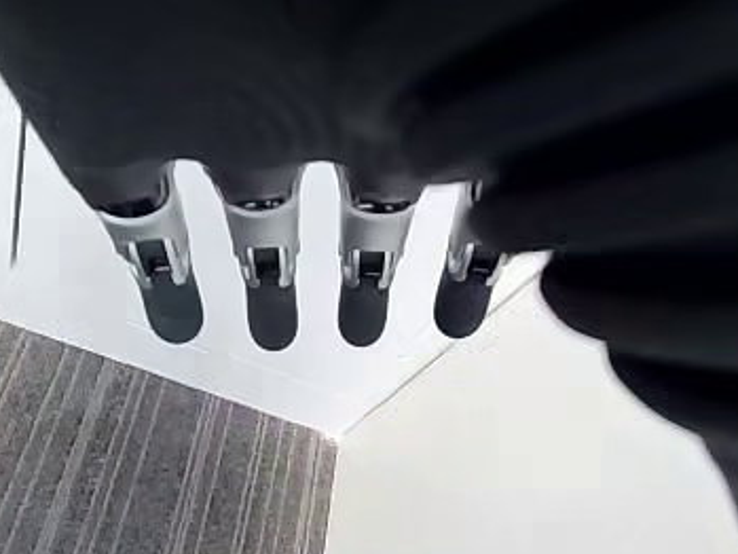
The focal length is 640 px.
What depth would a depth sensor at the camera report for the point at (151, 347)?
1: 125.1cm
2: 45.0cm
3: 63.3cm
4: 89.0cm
3

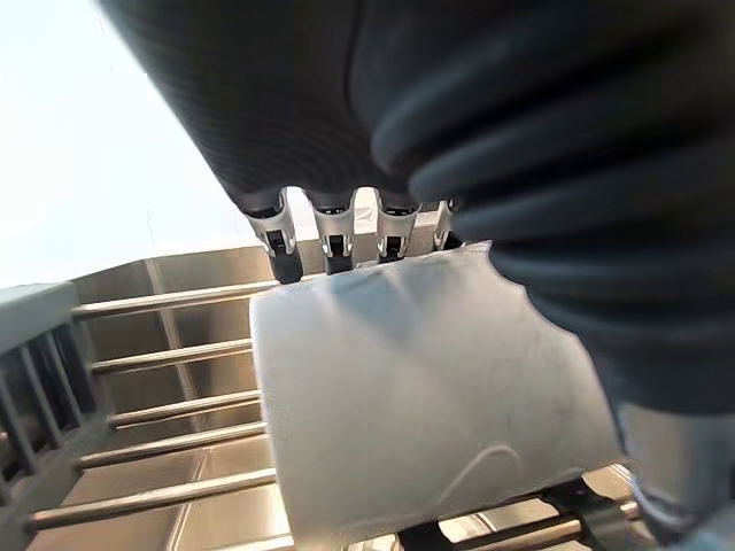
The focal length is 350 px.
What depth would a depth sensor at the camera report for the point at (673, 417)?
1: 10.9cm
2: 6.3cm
2

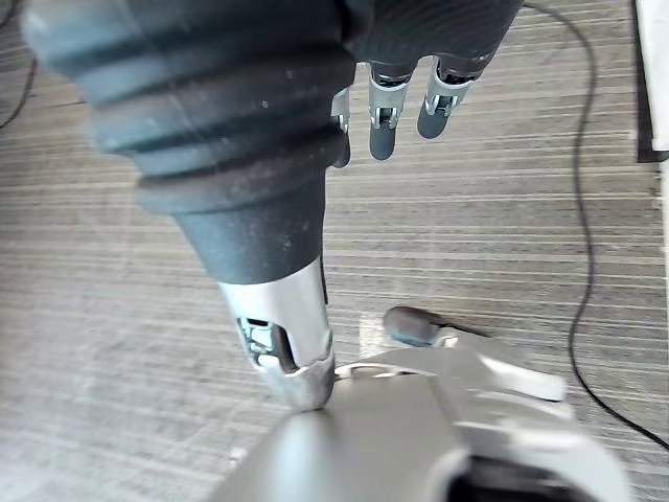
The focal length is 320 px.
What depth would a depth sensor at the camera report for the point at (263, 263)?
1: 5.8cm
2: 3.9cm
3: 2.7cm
1

